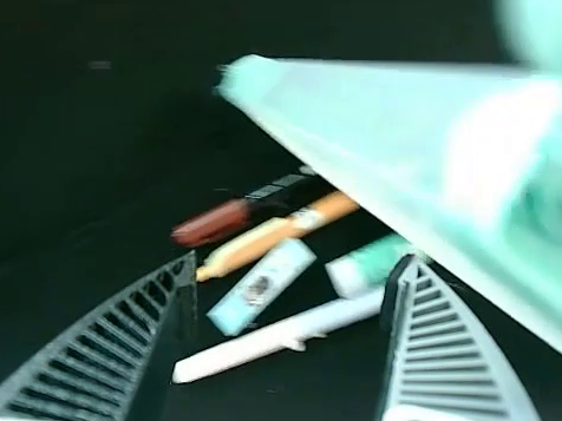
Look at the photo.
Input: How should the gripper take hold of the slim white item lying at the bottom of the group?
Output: Grip gently across its narrow width.
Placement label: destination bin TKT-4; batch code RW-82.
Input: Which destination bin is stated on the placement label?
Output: The stated destination bin is TKT-4.
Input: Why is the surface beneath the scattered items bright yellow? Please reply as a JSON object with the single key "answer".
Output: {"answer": "The surface beneath the items is not bright yellow; it appears very dark, nearly black."}
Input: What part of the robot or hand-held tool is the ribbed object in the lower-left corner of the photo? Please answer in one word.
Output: Finger
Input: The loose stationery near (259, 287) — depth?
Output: ~28.9 cm
